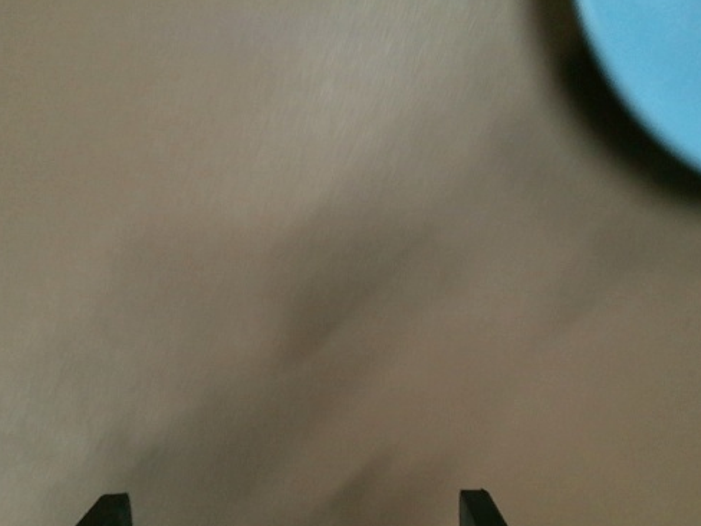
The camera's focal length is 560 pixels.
The approach-axis offset between the TCP and the blue plate @ column 685, row 25 is 5 cm.
To be in line with the blue plate @ column 685, row 25, the fingertips should slide 14 cm to the right.
